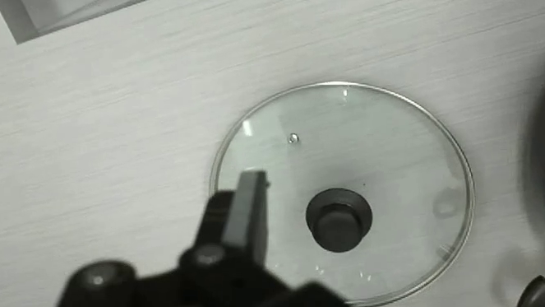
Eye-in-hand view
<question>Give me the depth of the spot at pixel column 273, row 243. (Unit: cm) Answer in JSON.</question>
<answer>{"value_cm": 61.7}</answer>
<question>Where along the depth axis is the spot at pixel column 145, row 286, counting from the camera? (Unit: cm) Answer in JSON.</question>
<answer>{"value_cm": 11.4}</answer>
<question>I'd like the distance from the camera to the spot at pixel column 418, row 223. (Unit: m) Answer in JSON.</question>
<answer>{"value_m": 0.576}</answer>
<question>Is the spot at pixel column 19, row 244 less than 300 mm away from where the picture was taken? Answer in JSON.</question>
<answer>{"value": false}</answer>
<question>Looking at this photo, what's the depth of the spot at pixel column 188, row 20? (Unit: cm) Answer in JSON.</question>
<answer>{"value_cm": 52.8}</answer>
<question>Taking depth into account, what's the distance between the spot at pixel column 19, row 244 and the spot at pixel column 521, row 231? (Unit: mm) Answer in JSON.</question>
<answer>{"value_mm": 521}</answer>
